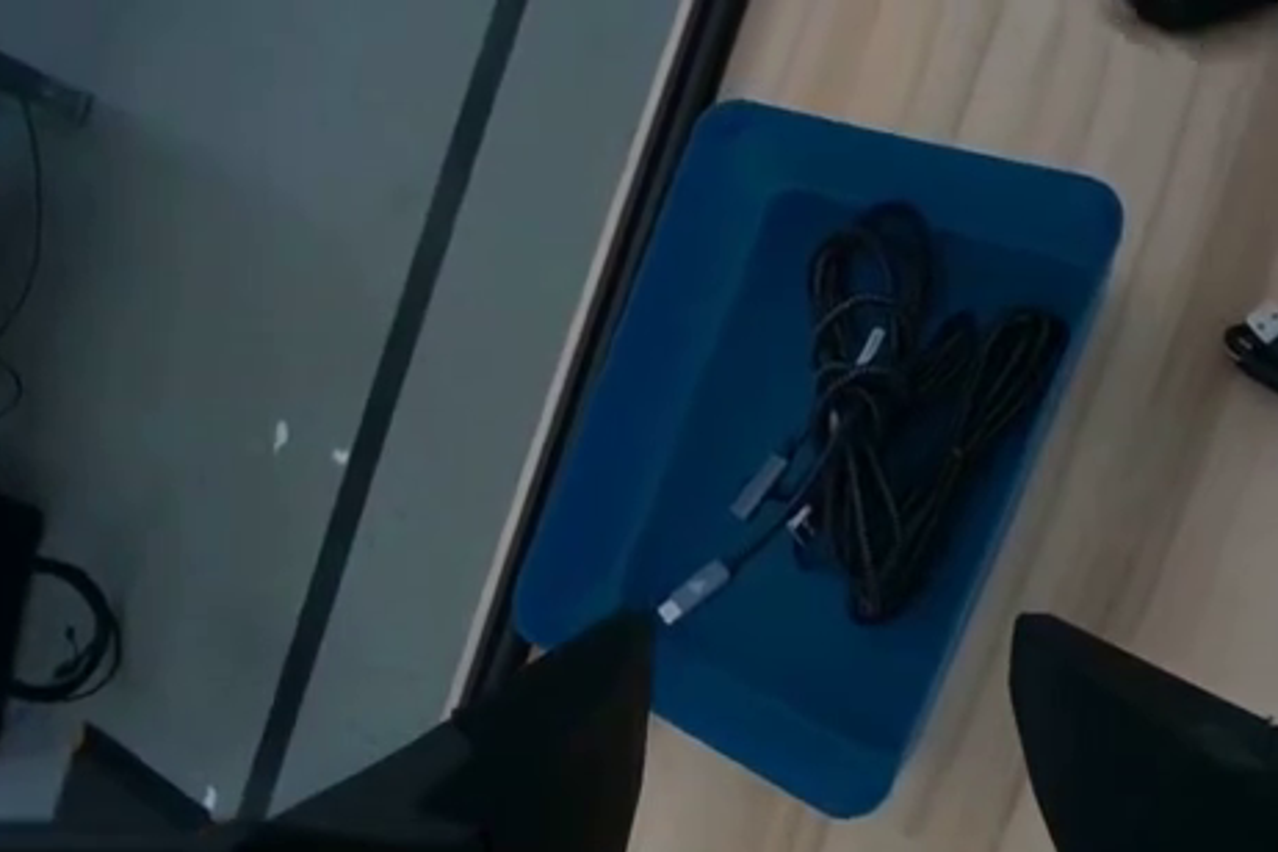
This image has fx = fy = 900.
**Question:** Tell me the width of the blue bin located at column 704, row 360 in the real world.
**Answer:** 19.1 centimeters

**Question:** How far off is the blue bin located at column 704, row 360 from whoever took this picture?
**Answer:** 45.0 centimeters

